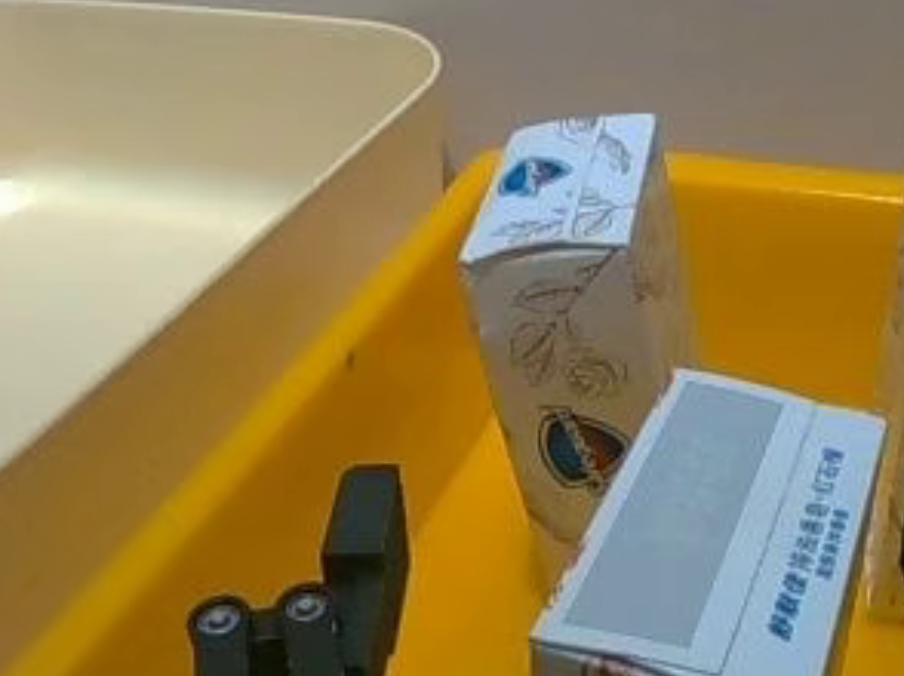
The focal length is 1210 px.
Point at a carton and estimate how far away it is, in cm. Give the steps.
Pixel: (690, 628)
Endpoints: (583, 555), (843, 618)
Size in pixels = √((843 − 583)² + (618 − 555)²) = 268 px
Real size ≈ 3.4 cm
Depth = focal length × real size ÷ size in pixels = 1210 × 3.4 ÷ 268 = 15.4 cm
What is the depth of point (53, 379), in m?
0.384
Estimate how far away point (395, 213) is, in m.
0.360
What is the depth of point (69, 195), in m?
0.484
